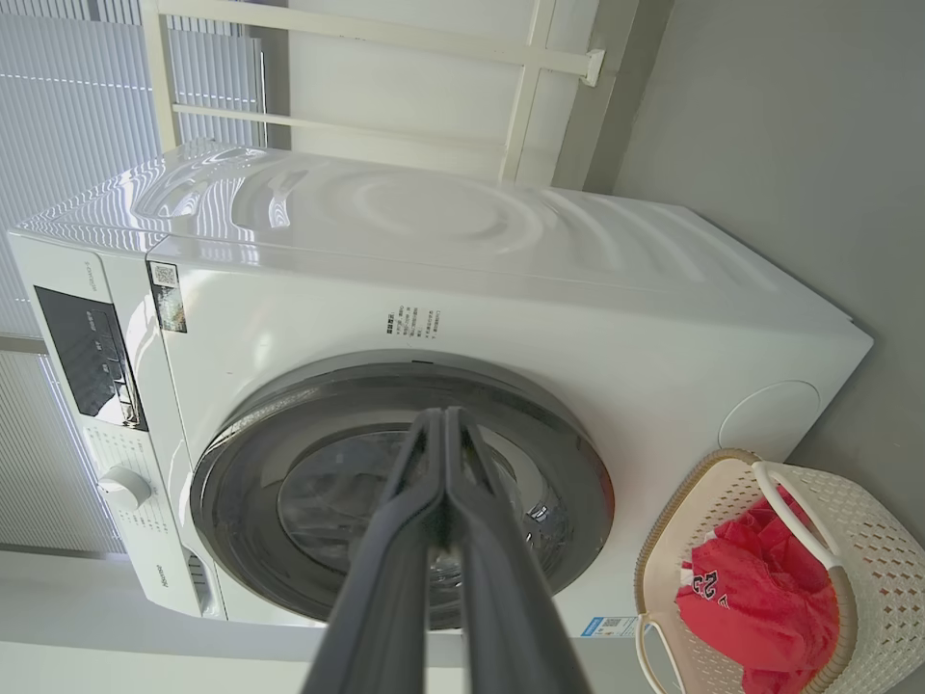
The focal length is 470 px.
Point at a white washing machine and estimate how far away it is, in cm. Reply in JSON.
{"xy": [286, 297], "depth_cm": 42.1}
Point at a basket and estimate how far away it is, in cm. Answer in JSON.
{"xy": [894, 594], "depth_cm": 35.8}
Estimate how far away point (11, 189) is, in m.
1.198
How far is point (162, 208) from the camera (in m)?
0.493
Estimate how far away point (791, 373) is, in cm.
44.9
